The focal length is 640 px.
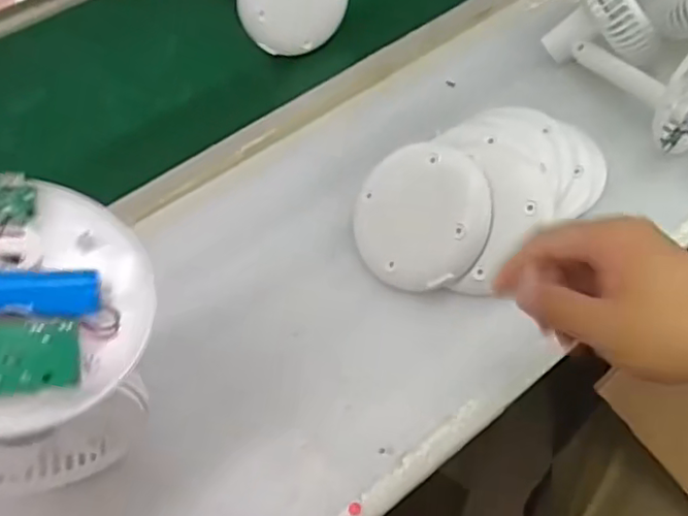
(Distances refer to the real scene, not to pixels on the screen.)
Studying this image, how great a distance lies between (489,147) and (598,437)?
32.0 centimetres

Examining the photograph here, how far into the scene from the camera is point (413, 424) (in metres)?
0.42

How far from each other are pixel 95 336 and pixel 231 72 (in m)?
0.46

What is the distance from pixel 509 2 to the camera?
0.65 meters

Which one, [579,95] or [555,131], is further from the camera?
[579,95]

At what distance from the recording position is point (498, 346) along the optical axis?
1.445 feet

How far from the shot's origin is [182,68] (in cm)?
68.6

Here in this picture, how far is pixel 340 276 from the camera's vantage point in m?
0.48

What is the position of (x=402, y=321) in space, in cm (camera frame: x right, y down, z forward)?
(4.3, 4.6, 45.8)

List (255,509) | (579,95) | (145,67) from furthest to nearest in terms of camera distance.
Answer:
1. (145,67)
2. (579,95)
3. (255,509)

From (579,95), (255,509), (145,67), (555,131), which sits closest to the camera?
(255,509)

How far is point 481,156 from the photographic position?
457mm

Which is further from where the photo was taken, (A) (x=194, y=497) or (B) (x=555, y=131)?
(B) (x=555, y=131)

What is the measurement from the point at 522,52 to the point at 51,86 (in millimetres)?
471

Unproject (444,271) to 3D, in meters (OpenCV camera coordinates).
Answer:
(0.071, 0.010, 0.446)

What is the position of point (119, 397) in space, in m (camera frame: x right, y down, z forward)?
(-0.133, 0.083, 0.396)

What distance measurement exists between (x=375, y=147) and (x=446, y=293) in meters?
0.17

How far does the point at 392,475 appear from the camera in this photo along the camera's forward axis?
1.333ft

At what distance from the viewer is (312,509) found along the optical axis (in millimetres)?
398

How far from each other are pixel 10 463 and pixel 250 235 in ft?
0.71

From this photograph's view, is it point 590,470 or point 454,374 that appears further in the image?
point 590,470

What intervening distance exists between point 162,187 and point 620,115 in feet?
1.35

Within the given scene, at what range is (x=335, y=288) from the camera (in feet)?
1.57
